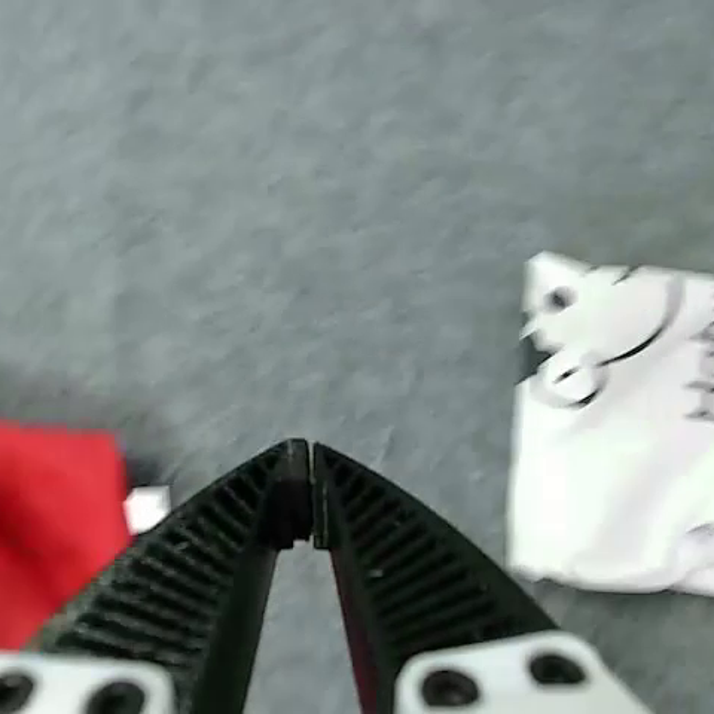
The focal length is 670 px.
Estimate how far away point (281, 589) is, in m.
0.309
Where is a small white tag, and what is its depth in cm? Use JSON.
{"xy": [149, 502], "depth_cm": 28.5}
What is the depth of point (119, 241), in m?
0.337
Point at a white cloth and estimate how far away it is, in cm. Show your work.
Position in the image: (671, 432)
Edges: (665, 588), (688, 274)
Apparent span = √((688 - 665)² + (588 - 274)²) = 315 px
Real span ≈ 14.5 cm
Distance = focal length × real span / apparent span = 670 × 14.5 / 315 = 30.8 cm
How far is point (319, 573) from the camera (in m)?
0.310
